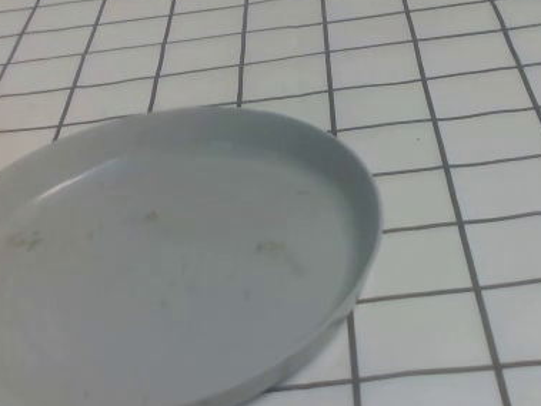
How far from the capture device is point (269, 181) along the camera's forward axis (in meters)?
0.394

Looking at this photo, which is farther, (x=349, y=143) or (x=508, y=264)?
(x=349, y=143)

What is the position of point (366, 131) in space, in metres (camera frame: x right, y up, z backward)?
(0.046, 0.034, -0.418)

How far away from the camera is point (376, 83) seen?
45.0cm

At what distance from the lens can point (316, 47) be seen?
490mm

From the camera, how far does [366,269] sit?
0.320 m

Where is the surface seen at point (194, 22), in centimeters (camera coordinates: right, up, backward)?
(-4.6, 11.0, -54.1)

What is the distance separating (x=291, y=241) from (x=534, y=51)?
183mm

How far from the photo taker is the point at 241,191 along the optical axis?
39.2 cm

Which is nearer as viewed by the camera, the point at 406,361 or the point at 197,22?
the point at 406,361

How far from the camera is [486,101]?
0.422 metres

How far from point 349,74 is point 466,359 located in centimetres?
20.7

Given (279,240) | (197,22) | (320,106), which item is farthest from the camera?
(197,22)

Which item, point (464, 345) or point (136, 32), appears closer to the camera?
point (464, 345)

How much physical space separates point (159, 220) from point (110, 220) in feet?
0.076

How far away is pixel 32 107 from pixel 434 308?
0.899ft

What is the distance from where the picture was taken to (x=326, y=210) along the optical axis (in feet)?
1.210

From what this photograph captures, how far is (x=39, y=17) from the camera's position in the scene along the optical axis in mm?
585

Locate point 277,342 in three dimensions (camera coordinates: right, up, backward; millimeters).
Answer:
(3, -51, -314)

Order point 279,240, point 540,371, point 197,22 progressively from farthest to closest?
point 197,22 > point 279,240 > point 540,371

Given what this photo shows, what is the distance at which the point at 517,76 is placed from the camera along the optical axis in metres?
0.435

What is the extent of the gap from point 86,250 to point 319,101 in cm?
14.3

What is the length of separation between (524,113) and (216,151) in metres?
0.147
